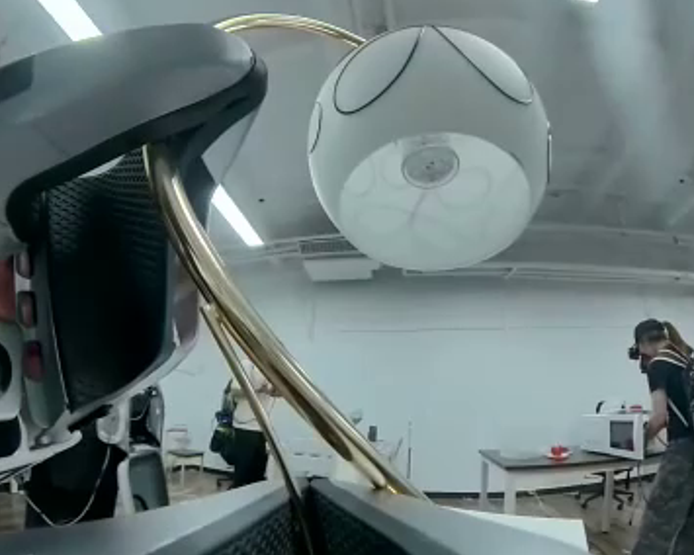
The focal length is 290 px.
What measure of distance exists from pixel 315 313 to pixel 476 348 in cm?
218.7

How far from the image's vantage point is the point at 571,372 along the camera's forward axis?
10.681ft

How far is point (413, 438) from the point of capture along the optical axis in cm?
322.3

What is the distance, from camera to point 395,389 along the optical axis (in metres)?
3.513

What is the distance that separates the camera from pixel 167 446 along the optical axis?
112.29 inches

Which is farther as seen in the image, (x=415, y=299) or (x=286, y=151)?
(x=415, y=299)

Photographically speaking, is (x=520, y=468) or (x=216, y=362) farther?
(x=216, y=362)

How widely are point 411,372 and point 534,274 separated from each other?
6.693 feet

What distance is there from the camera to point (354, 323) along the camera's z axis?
12.991ft

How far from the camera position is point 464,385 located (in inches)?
134.74

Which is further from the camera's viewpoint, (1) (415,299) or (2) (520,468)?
(1) (415,299)

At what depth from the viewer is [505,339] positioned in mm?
3597

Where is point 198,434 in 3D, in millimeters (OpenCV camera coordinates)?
(-2051, 2145, 3412)

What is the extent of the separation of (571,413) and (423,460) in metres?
1.994

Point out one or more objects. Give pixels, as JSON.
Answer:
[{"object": "lamp", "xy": [427, 145]}, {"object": "person", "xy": [673, 450]}]

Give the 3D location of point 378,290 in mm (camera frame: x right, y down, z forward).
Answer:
(435, 171, 4120)

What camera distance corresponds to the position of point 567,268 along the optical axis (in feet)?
10.944

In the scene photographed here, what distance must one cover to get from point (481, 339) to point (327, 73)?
11.043 ft
